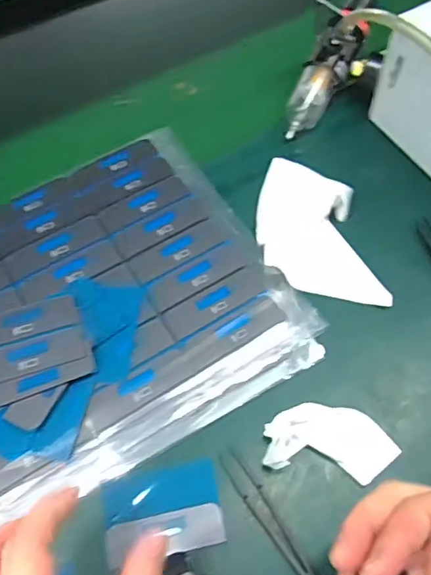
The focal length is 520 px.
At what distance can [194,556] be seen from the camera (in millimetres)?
316

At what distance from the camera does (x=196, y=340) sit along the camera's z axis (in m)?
0.36

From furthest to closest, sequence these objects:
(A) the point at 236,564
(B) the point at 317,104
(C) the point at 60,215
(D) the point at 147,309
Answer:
(B) the point at 317,104 > (C) the point at 60,215 > (D) the point at 147,309 > (A) the point at 236,564

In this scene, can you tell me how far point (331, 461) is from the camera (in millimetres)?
332

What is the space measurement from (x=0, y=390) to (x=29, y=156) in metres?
0.25

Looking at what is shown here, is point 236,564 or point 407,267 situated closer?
point 236,564

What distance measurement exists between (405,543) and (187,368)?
17.9cm

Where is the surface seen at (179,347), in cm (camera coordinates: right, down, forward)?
(-2.4, 4.1, 35.9)

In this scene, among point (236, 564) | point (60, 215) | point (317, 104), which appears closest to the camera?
point (236, 564)

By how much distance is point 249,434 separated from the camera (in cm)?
34.6

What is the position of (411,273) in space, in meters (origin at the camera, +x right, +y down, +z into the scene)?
(0.151, -0.011, 0.393)

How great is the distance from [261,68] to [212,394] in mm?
346

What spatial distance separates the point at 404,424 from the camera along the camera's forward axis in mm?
344

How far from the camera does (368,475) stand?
0.33 metres

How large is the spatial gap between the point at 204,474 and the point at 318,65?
35.3 cm

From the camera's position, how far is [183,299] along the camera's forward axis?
1.242 ft

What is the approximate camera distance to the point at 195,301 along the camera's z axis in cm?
37.7

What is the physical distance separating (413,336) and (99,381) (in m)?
0.22

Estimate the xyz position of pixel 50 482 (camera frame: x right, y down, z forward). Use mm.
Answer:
(-100, 118, 324)

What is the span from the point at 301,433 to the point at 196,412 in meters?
0.07

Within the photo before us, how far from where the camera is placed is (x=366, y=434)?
0.34 m

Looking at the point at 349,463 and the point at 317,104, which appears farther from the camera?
the point at 317,104

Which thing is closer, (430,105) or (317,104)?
(430,105)
